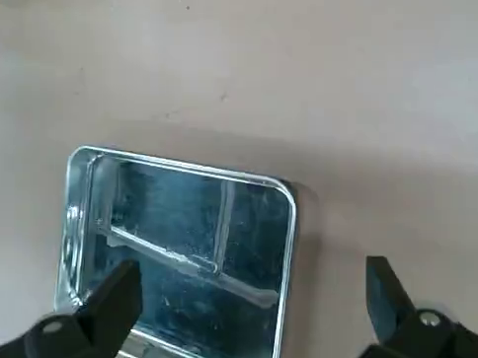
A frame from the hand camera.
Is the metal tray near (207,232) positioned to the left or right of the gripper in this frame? Measured against the claw, the metal tray near (207,232) lies left.
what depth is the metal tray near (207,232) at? The metal tray near (207,232) lies at roughly 371 mm from the camera.
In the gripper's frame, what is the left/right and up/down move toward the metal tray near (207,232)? The alignment correction needed for the metal tray near (207,232) in the end effector's frame is 60 mm left and 73 mm down.
